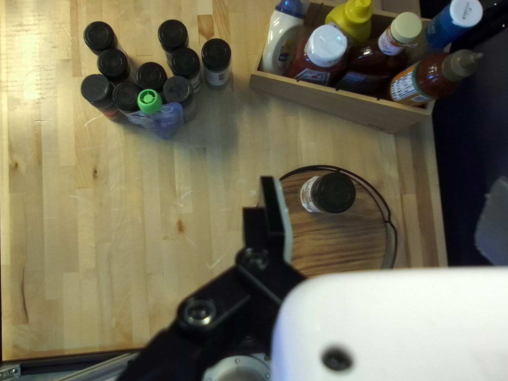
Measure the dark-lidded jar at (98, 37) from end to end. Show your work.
True span ≈ 4.4 cm
Edge pixels: (85, 43), (113, 31)
Span in pixels = √((113 − 85)² + (43 − 31)²) = 30 px
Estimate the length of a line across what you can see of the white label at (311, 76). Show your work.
True span ≈ 5.0 cm
Edge pixels: (297, 74), (329, 79)
Span in pixels = √((329 − 297)² + (79 − 74)²) = 32 px
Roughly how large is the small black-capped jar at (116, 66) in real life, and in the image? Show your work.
True span ≈ 5.1 cm
Edge pixels: (100, 53), (128, 76)
Span in pixels = √((128 − 100)² + (76 − 53)²) = 36 px
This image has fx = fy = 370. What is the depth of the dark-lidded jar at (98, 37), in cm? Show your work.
Depth = focal length × true span / span in pixels = 370 × 4.4 / 30 = 54.3 cm
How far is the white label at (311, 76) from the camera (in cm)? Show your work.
Depth = focal length × true span / span in pixels = 370 × 5.0 / 32 = 57.8 cm
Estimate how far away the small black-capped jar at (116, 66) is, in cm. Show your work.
Depth = focal length × true span / span in pixels = 370 × 5.1 / 36 = 52.4 cm
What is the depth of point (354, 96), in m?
0.561
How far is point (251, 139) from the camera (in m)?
0.653
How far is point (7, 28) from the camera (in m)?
0.655
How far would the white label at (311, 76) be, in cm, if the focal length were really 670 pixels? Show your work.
Depth = focal length × true span / span in pixels = 670 × 5.0 / 32 = 104.7 cm
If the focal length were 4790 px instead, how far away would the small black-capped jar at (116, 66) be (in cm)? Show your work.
Depth = focal length × true span / span in pixels = 4790 × 5.1 / 36 = 678.6 cm
